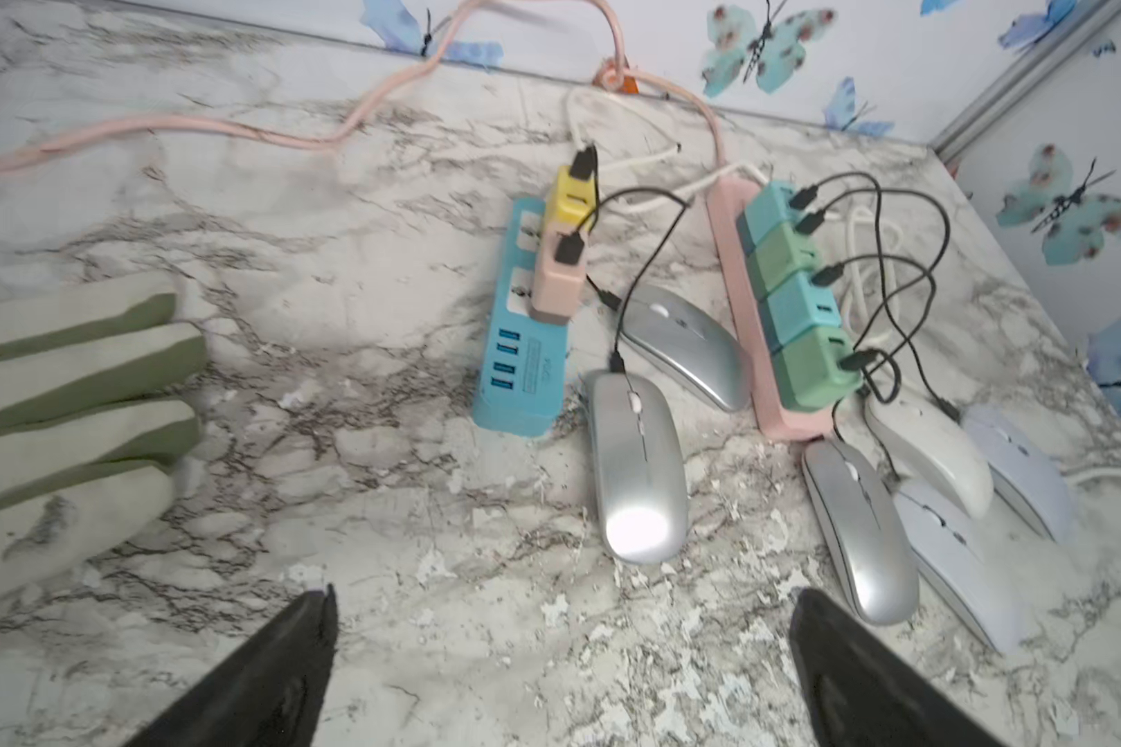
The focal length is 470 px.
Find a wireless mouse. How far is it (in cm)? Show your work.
Location: (682, 340)
Edge pixels: (629, 301), (750, 391)
Span in the image = sqrt((750 - 629)^2 + (391 - 301)^2) = 151 px
Actual span: about 10.8 cm
Distance = focal length * actual span / span in the image = 470 * 10.8 / 151 = 33.6 cm
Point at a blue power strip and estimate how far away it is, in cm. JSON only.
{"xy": [521, 381], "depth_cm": 27.3}
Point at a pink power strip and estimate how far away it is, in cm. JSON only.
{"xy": [784, 424], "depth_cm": 32.3}
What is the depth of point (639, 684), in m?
0.247
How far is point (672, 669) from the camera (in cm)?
25.5
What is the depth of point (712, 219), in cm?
43.1
